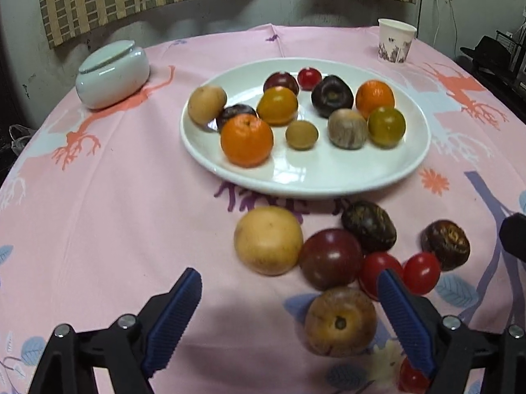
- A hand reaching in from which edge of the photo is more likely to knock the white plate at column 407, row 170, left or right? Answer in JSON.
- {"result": "right"}
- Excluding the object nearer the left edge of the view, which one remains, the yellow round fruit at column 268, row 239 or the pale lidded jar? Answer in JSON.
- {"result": "the yellow round fruit"}
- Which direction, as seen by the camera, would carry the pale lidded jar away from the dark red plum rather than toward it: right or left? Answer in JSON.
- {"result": "left"}
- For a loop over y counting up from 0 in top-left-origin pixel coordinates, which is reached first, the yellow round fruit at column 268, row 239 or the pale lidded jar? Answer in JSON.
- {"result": "the pale lidded jar"}
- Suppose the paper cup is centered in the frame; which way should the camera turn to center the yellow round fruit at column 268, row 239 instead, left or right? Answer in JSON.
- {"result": "left"}
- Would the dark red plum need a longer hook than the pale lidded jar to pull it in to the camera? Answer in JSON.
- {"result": "no"}
